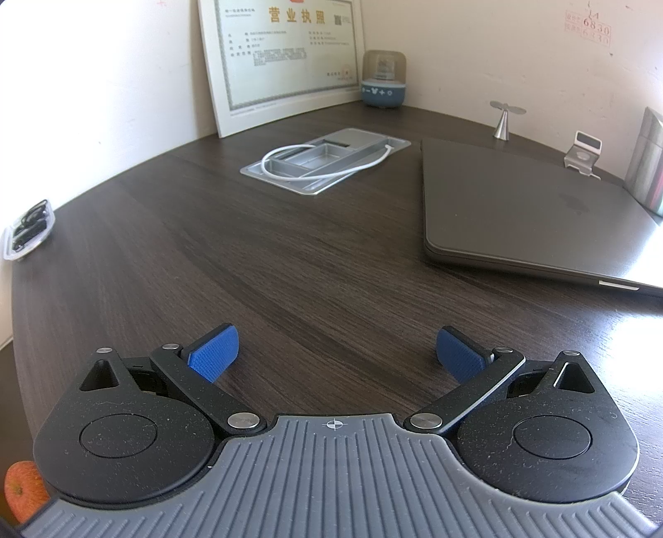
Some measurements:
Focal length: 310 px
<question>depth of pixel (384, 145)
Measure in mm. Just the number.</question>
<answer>373</answer>
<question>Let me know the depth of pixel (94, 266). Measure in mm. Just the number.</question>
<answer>200</answer>
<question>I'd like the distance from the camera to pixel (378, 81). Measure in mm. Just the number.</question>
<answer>506</answer>
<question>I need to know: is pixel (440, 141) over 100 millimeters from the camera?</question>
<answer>Yes</answer>
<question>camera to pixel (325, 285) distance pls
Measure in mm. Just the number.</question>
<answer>183</answer>
